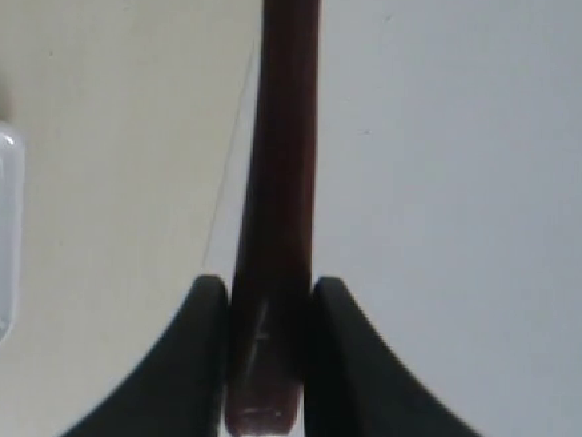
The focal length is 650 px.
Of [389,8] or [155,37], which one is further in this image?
[389,8]

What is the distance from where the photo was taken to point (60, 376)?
58.2cm

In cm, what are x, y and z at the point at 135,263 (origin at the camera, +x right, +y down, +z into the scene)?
(-13.9, 4.0, 59.1)

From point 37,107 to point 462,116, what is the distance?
0.299m

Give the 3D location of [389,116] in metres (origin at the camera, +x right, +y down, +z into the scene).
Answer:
(0.078, -0.081, 0.519)

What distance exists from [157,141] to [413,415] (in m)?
0.443

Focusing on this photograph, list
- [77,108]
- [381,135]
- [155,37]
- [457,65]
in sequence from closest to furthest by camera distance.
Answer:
[77,108] → [155,37] → [457,65] → [381,135]

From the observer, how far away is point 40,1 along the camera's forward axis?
0.314 meters

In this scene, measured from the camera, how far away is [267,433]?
11.2 cm

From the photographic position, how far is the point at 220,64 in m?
0.523

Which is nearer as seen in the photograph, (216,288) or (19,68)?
(216,288)

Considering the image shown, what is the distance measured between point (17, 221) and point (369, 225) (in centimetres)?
30.2

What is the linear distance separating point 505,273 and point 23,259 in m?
0.361

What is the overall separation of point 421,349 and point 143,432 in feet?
1.885

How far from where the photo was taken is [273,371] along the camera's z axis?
10.9 centimetres

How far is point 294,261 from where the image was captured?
10.8 centimetres

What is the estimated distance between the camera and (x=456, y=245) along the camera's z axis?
21.56 inches

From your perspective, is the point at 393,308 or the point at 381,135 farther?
the point at 393,308

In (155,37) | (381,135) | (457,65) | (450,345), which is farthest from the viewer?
(450,345)

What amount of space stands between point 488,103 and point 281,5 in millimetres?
399

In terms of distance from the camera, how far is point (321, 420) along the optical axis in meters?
0.099

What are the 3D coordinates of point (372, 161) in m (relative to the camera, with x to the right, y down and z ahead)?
(0.068, -0.047, 0.547)

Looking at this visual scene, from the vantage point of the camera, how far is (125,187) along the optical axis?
0.495m
